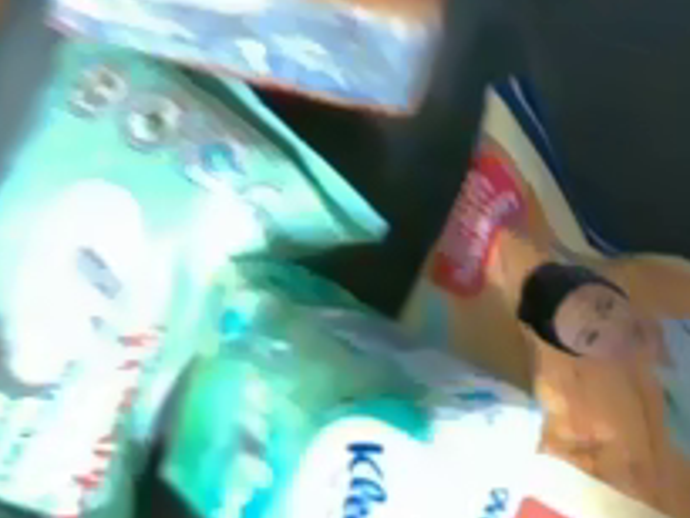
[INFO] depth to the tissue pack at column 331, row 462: 17.7 cm
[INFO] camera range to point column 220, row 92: 22.1 cm
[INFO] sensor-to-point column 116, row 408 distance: 21.1 cm
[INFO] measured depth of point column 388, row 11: 20.0 cm
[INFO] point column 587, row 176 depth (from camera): 25.4 cm
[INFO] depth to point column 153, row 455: 22.3 cm
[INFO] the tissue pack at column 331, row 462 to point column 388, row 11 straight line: 8.2 cm
